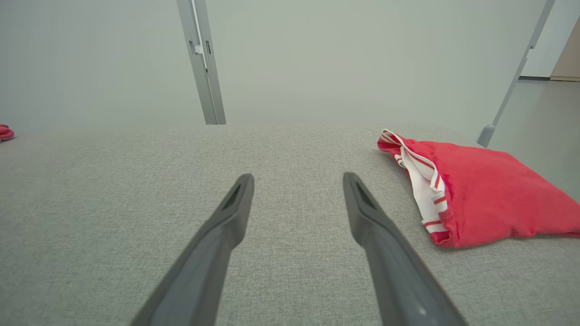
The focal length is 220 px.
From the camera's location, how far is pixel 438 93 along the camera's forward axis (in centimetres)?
73.2

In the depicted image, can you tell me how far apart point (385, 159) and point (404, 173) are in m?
0.039

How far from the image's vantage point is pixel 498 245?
0.212m

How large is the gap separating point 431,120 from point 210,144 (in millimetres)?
765

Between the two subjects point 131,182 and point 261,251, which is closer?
point 261,251

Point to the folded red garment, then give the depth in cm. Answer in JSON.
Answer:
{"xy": [489, 194], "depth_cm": 24.1}

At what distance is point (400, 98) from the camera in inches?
29.21

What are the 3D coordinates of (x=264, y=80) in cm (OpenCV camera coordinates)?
(-7.8, -26.3, 71.4)

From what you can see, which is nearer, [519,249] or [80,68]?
[519,249]

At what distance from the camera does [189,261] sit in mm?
65

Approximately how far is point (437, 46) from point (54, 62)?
120.4 centimetres

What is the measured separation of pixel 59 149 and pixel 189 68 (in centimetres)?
42.8

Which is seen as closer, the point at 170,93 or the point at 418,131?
the point at 418,131

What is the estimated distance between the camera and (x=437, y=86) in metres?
0.719

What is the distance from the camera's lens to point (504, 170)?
0.912 ft

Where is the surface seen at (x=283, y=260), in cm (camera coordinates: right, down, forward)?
(-0.5, 8.9, 20.1)

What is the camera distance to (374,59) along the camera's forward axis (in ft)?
2.223

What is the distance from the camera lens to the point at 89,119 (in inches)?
31.01
